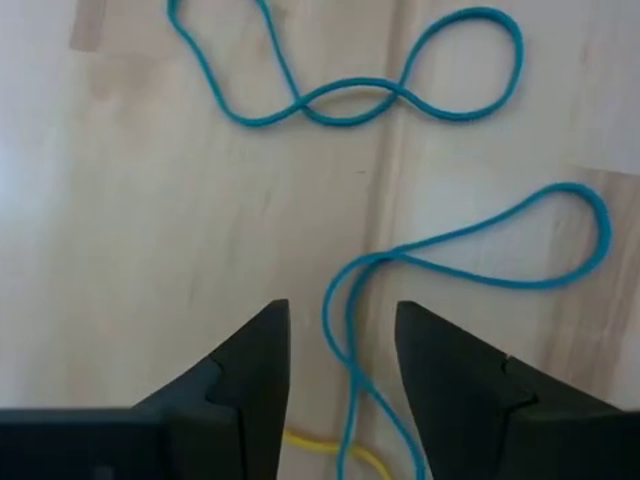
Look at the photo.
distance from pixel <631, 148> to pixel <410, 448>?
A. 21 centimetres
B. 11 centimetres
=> B.
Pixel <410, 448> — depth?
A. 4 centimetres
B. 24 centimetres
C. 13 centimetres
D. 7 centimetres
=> C.
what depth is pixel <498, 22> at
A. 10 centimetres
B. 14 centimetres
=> B.
